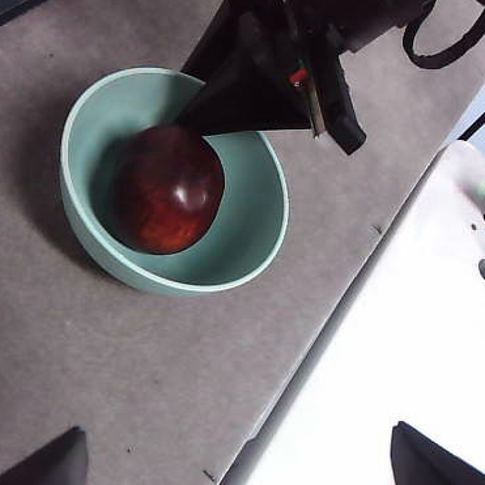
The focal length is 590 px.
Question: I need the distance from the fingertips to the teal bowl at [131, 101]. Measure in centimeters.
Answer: approx. 24.4 centimeters

